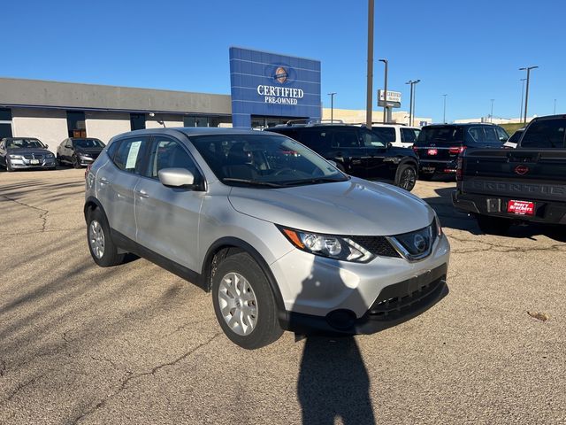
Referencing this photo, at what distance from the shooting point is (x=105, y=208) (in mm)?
4812

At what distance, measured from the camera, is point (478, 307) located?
381cm

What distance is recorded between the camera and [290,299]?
2707 mm

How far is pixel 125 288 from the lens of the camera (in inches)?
172

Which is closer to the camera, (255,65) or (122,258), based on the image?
(122,258)

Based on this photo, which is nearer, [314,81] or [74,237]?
[74,237]

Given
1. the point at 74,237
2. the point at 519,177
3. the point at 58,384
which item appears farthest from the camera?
the point at 74,237

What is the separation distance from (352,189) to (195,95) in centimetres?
2985

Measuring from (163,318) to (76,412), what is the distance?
127 centimetres

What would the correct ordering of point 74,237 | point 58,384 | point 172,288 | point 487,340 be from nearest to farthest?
point 58,384, point 487,340, point 172,288, point 74,237

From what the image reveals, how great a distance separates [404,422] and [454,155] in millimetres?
11254

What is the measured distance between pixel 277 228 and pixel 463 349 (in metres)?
1.66

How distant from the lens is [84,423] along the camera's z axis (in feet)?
7.77

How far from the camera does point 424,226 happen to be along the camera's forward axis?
3115 millimetres

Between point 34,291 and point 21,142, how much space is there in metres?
18.2

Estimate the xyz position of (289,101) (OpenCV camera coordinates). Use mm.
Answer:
(525, -8780, 33688)

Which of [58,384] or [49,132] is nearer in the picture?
[58,384]

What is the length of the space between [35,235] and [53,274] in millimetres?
2296

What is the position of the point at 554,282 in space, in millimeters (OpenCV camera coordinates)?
(2811, 718, 4402)

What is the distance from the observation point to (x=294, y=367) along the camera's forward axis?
9.53ft

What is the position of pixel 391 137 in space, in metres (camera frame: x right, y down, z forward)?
(4.13, -2.85, 16.22)

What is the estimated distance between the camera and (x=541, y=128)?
22.0ft

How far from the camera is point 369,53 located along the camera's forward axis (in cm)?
1391
